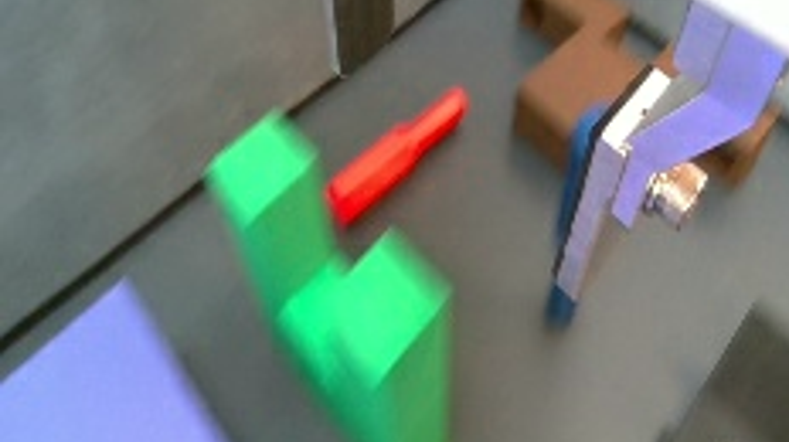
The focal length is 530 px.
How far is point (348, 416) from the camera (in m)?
0.224
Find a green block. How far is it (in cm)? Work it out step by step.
Pixel: (266, 185)
Edges: (233, 233), (320, 193)
Apparent size = √((320 - 233)² + (233 - 193)²) = 96 px
True size ≈ 3.6 cm
Depth = focal length · true size / apparent size = 530 · 3.6 / 96 = 19.9 cm
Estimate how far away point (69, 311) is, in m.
0.297
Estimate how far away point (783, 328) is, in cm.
23.8
